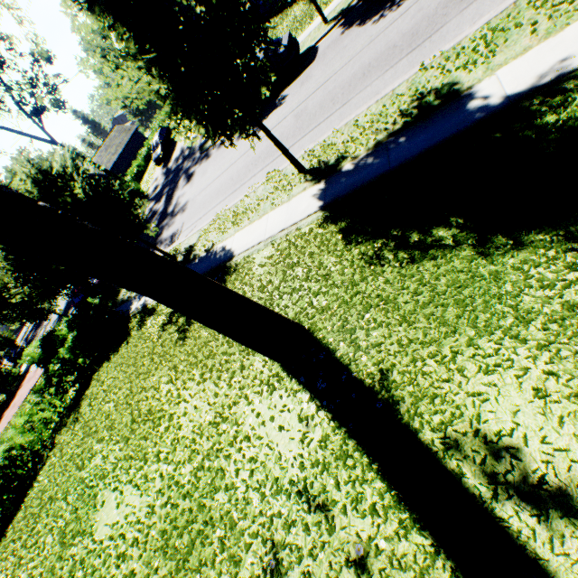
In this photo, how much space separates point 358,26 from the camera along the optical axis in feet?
38.2

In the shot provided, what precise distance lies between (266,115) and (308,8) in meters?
9.67

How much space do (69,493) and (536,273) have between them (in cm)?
1198

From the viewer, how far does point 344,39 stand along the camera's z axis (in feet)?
39.6

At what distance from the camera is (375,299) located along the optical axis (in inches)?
189

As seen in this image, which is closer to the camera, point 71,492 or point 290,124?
point 71,492

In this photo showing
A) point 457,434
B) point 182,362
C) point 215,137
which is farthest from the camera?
point 182,362

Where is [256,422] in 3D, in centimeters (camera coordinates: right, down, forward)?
(-58, 235, 509)

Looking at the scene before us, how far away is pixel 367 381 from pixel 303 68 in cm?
1558

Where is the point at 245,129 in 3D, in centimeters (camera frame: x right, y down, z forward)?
(-124, -452, 820)

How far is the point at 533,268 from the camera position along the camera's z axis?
346 cm

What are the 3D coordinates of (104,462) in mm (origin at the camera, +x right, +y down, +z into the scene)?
(-5068, 4770, 7930)

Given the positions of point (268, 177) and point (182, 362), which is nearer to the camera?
point (182, 362)

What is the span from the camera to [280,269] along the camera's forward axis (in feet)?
24.2

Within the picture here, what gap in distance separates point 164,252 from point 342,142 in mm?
9405

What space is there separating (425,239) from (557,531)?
374cm

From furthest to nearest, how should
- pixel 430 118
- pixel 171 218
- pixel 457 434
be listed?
pixel 171 218 > pixel 430 118 > pixel 457 434

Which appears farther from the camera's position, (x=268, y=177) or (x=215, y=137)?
(x=268, y=177)

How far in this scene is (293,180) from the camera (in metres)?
9.13

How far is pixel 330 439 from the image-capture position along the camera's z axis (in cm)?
397

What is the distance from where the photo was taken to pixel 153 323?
468 inches

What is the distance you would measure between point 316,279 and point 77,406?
40.9 ft

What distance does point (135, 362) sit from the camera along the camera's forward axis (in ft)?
35.0
